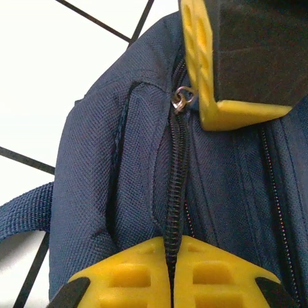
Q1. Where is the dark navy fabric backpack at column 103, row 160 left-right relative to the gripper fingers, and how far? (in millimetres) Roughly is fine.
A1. left 26

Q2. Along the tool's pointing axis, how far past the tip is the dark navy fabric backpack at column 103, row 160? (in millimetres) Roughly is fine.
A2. 19

